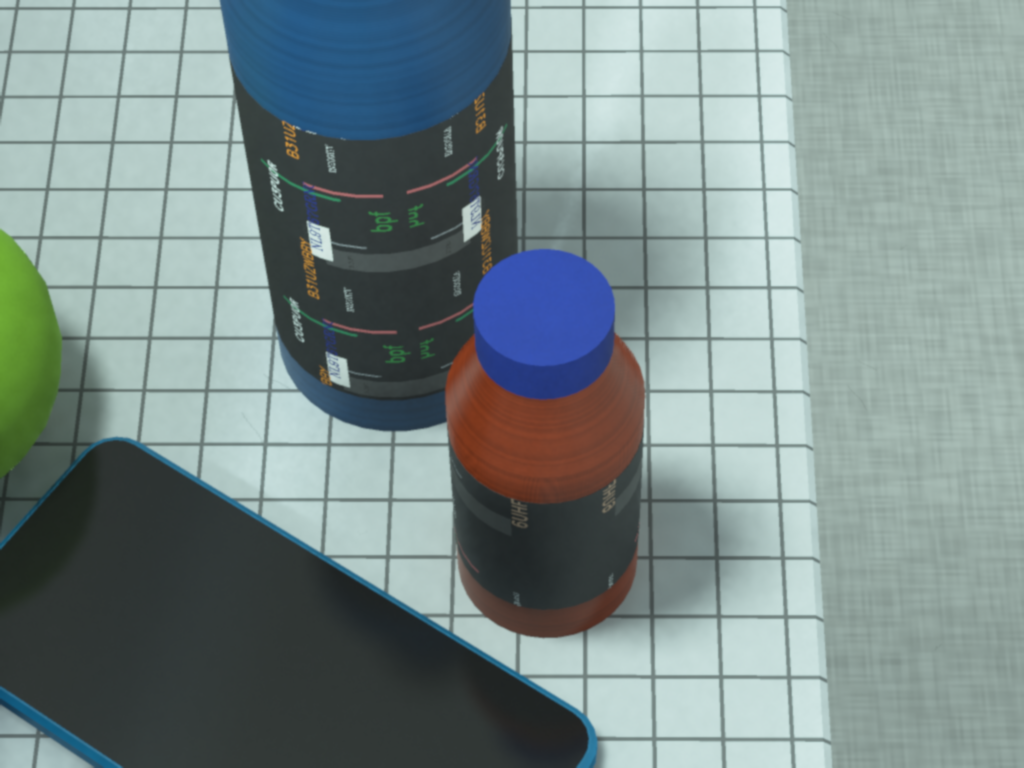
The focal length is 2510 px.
1. How far away does the point at (886, 147) sit from the point where this was shot? Answer in m. Return JSON.
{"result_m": 1.866}
2. Find the depth of the bottle seen at (545, 448). Answer in m. Return JSON.
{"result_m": 0.542}
3. What distance separates the point at (368, 370) from the camera? Answer in m. Return JSON.
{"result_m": 0.620}
4. What is the depth value of the point at (849, 193)? Answer in m. Return JSON.
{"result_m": 1.844}
5. What's the camera depth reading for the point at (265, 36)? Answer in m. Return JSON.
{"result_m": 0.528}
6. Which is at a greater distance from the camera, the point at (516, 0) or the point at (500, 35)? Return JSON.
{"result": "point at (516, 0)"}
7. Is the separation between the point at (314, 312) and the camera under 0.3 m? Return JSON.
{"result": false}
